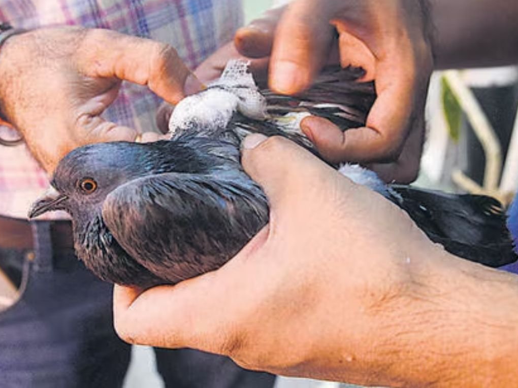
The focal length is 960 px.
<question>which one is more distant the belt loop seen at x=42, y=246 or the pigeon seen at x=215, y=190</question>
<answer>the belt loop</answer>
<question>Report the longest visible dimension of the belt loop seen at x=42, y=246.</question>
<answer>4.3 centimetres</answer>
<question>What's the minimum gripper opening that fits around the pigeon seen at x=215, y=190?</question>
<answer>12.5 centimetres</answer>
<question>Could you work out the distance between the belt loop seen at x=42, y=246 and the pigeon seen at x=215, y=190?</question>
<answer>24.3 centimetres</answer>
<question>Quick question, how long is the pigeon seen at x=215, y=190?</question>
<answer>30.8 centimetres</answer>
